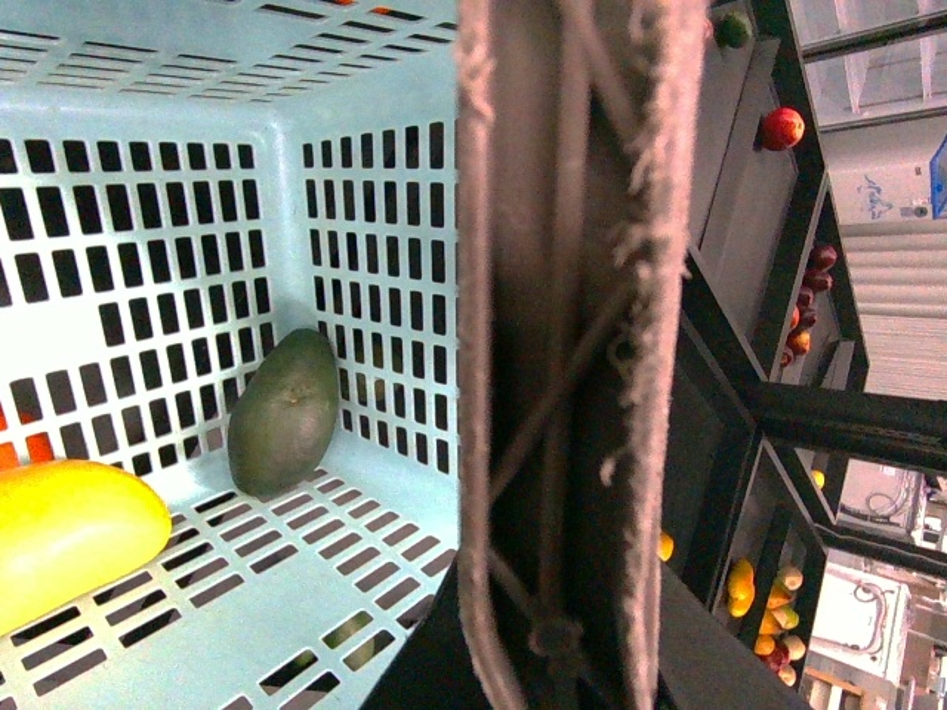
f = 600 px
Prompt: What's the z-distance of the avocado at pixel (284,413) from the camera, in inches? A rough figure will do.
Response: roughly 13 in

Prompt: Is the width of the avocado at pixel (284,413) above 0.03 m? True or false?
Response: true

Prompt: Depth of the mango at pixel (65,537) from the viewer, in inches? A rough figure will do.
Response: roughly 9 in

